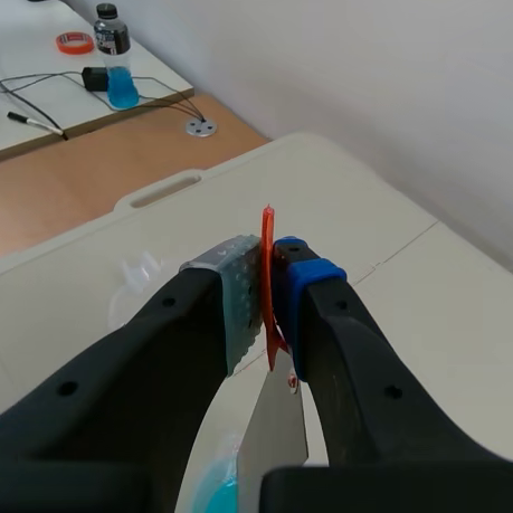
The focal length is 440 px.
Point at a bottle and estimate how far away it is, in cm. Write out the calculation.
Position in the image: (111, 31)
Endpoints: (106, 4), (125, 107)
Size in the image = sqrt((125 - 106)**2 + (107 - 4)**2) = 105 px
Actual size ~ 22.5 cm
Distance = focal length * actual size / size in the image = 440 * 22.5 / 105 = 94.3 cm
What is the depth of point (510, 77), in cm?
59.4
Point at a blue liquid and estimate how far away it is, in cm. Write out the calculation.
Position in the image: (123, 96)
Endpoints: (123, 67), (123, 107)
Size in the image = 107 - 67 = 40 px
Actual size ~ 9.2 cm
Distance = focal length * actual size / size in the image = 440 * 9.2 / 40 = 101.2 cm
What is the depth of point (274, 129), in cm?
102.6
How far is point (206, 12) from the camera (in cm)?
99.6
